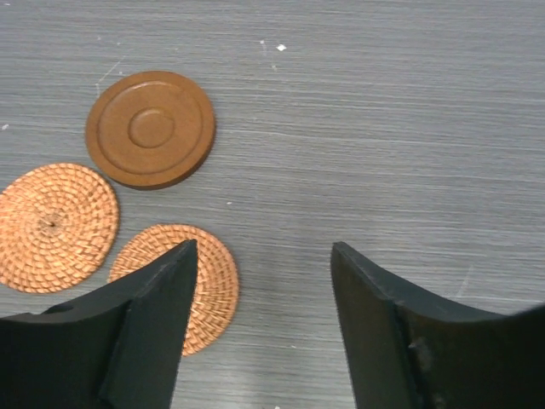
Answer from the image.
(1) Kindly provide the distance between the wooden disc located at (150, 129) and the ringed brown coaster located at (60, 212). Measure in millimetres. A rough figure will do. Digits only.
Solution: 98
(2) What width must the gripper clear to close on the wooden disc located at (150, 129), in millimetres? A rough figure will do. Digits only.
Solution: 108
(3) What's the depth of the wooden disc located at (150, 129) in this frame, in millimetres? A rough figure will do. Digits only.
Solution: 286
